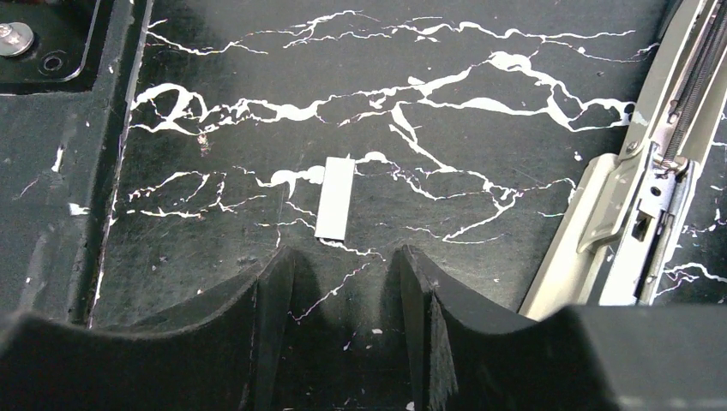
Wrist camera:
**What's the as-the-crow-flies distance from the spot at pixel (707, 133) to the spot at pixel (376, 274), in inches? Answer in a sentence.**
The distance is about 5.6 inches.

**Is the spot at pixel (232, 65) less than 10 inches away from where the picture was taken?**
yes

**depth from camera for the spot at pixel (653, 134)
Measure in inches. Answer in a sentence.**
I'd estimate 5.8 inches.

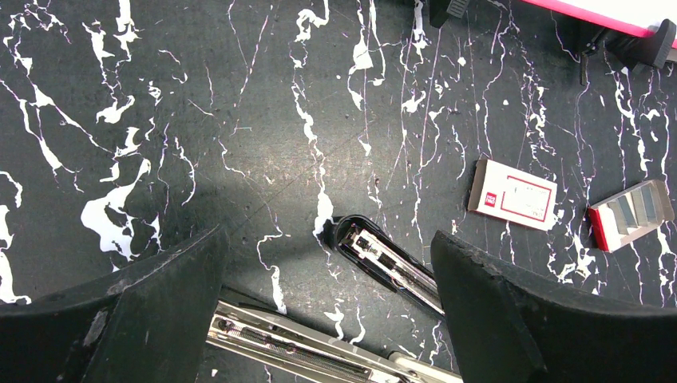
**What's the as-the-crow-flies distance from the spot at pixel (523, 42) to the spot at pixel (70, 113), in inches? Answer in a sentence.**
The distance is about 12.6 inches.

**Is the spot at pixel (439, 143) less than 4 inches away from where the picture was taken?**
no

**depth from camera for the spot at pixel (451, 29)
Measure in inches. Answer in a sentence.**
I'd estimate 10.1 inches.

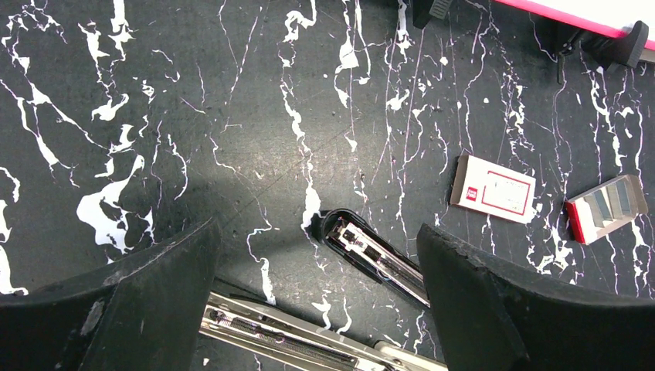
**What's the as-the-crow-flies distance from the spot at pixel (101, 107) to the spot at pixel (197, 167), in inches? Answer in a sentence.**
The distance is about 2.5 inches.

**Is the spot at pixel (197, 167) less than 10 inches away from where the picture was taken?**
yes

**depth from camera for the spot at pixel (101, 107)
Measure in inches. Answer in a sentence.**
I'd estimate 7.7 inches.

